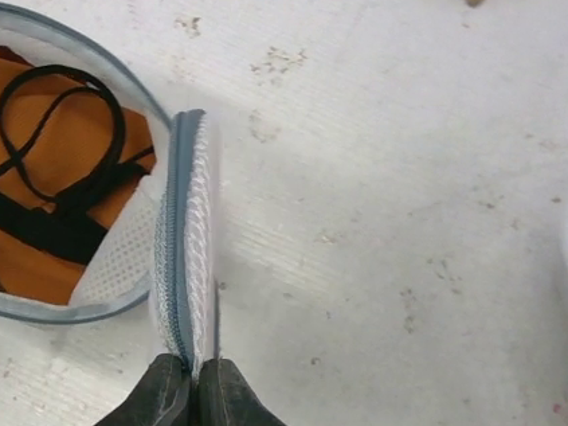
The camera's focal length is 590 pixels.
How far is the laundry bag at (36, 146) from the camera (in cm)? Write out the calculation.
Physical size ~ 15.3 cm
Endpoints: (9, 316), (57, 23)
Apparent size = sqrt((57 - 9)**2 + (316 - 23)**2) = 297 px
Depth = focal length * physical size / apparent size = 590 * 15.3 / 297 = 30.4 cm
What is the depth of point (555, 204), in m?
0.37
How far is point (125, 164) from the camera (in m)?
0.34
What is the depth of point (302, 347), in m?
0.38
